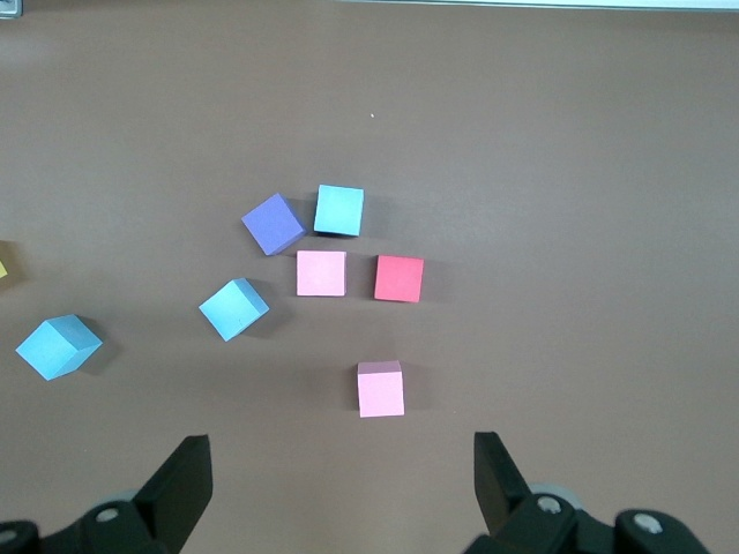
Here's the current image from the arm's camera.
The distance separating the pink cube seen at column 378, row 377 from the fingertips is 17.6 inches.
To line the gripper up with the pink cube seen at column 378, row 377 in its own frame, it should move 0.9 inches to the right and 4.9 inches down.
